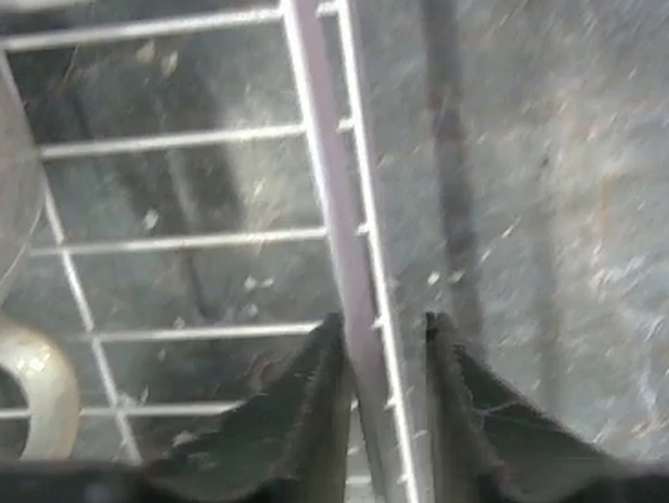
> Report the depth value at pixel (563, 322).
22.8 centimeters
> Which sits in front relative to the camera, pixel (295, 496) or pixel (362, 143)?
pixel (295, 496)
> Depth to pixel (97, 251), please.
24.5 centimeters
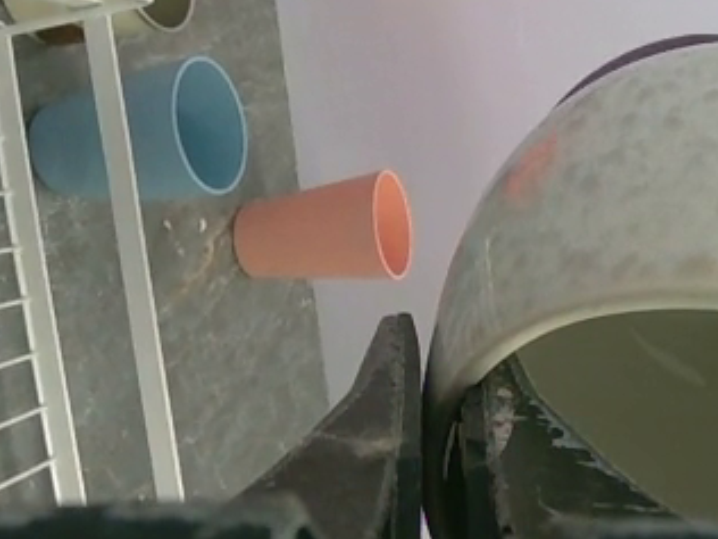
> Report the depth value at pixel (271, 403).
76.9 centimeters
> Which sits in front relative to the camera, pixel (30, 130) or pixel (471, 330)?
pixel (471, 330)
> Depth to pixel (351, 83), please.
88.9 centimeters
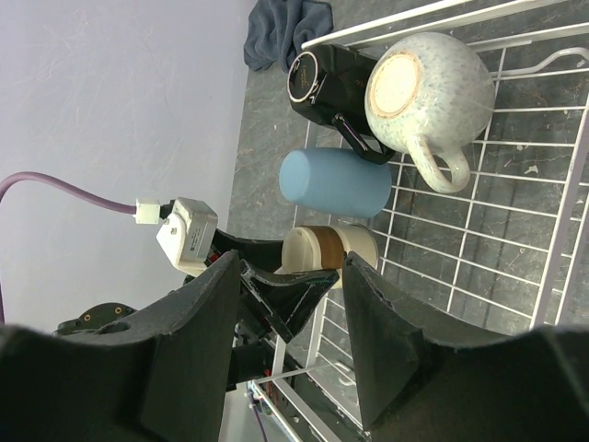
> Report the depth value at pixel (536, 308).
21.8 centimeters
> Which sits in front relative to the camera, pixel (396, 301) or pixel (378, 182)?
pixel (396, 301)
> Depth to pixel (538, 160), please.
31.4 centimeters
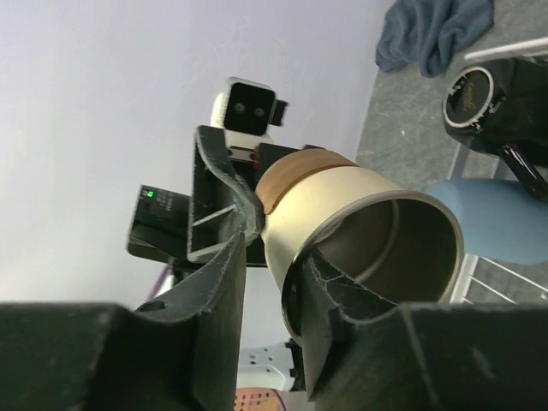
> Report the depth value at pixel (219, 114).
28.4 centimeters
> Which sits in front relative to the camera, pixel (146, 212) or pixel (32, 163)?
pixel (146, 212)
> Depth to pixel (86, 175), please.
69.3 centimeters
